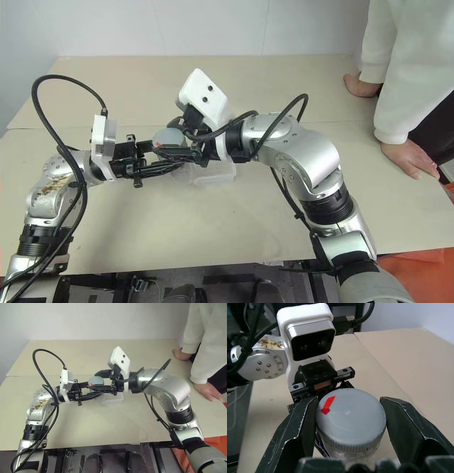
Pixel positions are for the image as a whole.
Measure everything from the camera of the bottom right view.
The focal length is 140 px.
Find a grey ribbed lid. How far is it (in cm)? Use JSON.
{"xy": [349, 420], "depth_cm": 8.6}
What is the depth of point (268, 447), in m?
0.06
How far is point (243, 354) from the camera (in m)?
0.16
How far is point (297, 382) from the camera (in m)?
0.17
